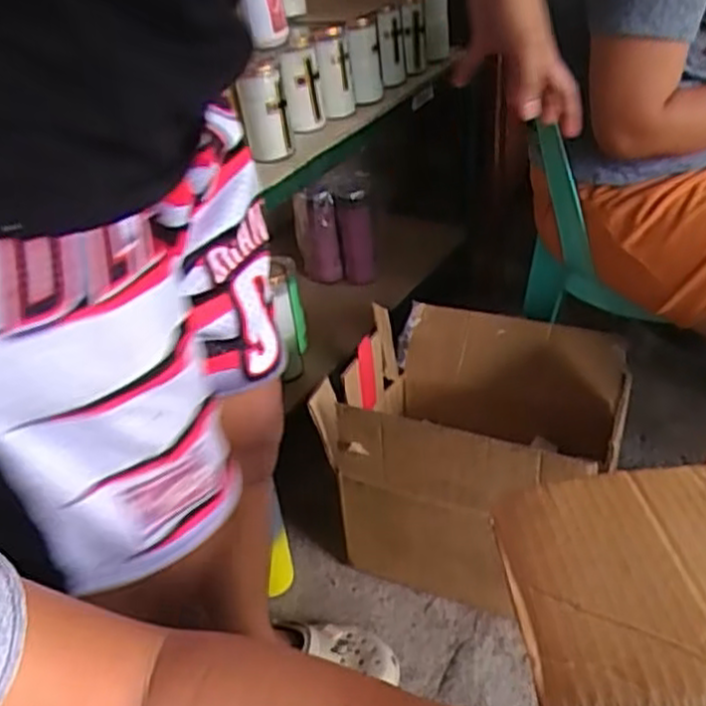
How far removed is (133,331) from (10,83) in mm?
135

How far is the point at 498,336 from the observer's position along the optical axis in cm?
126.8

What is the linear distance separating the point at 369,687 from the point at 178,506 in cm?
21.5

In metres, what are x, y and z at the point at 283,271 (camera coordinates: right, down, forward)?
(-0.120, -0.141, 1.290)

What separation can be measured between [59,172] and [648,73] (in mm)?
747

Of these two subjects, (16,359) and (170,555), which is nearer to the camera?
(16,359)

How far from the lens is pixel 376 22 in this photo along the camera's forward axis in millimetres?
1287

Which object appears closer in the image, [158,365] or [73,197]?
[73,197]

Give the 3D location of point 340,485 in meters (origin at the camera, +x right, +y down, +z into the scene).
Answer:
(-0.019, 0.204, 1.143)

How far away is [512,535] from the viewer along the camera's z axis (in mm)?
406

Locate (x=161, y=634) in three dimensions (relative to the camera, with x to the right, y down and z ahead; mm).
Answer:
(-86, 127, 334)

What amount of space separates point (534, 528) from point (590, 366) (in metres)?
0.842

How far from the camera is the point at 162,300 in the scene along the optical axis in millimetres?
425

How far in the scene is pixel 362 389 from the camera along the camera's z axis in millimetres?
1170

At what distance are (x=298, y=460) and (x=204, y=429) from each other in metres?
0.829

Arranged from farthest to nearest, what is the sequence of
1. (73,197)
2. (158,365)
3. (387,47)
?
(387,47) → (158,365) → (73,197)

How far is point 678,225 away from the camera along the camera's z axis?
965 millimetres

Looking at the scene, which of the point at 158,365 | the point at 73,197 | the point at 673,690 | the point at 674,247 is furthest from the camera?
the point at 674,247

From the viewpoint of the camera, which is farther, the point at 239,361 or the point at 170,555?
the point at 239,361

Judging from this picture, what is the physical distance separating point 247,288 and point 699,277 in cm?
63.7

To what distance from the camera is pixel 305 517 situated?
1.411 m

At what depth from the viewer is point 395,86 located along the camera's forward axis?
1.407 m

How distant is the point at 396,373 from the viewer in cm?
130.9
